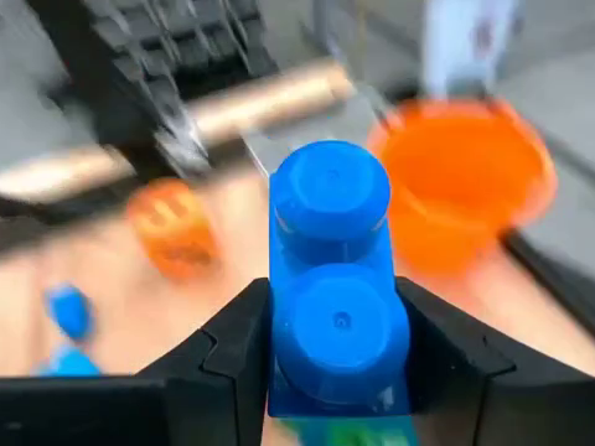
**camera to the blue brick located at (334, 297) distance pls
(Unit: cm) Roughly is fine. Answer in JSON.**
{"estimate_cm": 8}

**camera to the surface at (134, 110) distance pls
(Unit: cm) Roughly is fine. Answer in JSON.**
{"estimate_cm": 49}

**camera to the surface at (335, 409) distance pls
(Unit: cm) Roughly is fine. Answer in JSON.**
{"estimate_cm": 8}

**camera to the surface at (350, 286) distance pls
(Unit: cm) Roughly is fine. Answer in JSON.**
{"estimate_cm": 8}

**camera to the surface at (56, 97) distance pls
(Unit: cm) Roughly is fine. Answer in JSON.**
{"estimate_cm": 231}

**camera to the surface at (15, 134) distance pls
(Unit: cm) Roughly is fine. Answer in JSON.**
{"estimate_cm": 216}

